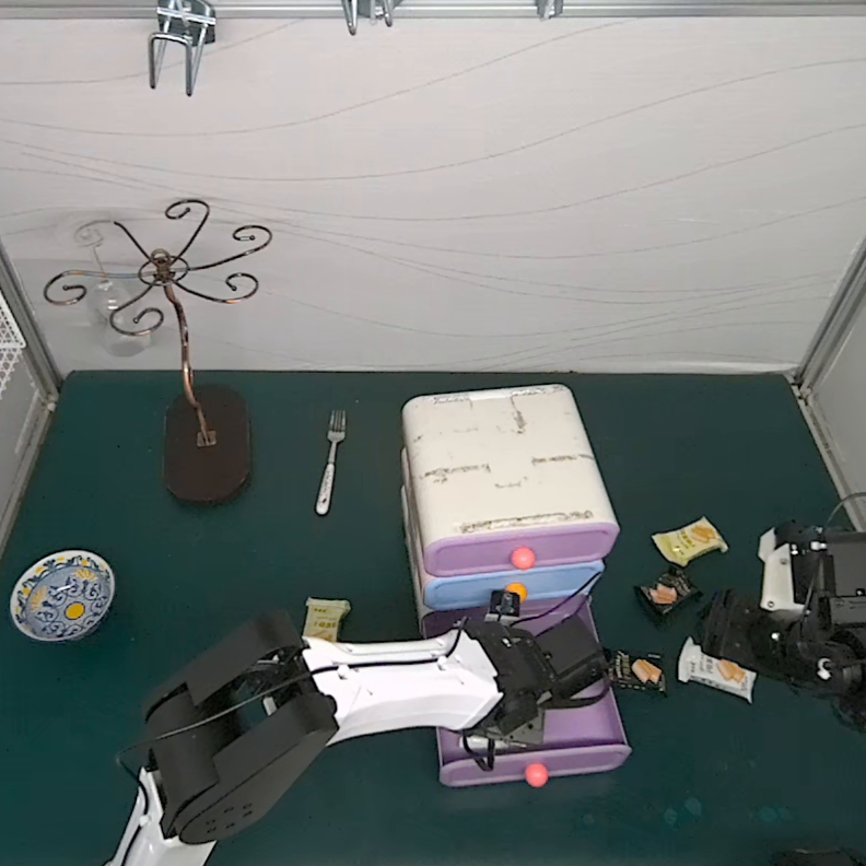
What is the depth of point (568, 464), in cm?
84.3
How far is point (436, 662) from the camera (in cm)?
58.5
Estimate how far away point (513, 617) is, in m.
0.825
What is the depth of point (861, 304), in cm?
113.5
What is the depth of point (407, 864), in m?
0.800
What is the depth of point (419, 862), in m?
0.799
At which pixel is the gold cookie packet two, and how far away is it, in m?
(682, 546), 1.029 m
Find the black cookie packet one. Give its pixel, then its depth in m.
(656, 601), 0.980 m
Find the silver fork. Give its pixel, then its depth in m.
(336, 429), 1.171 m
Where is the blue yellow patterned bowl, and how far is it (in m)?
(62, 595), 0.976 m
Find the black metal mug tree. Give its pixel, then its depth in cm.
(206, 439), 113.2 cm
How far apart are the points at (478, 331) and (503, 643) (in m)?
0.619
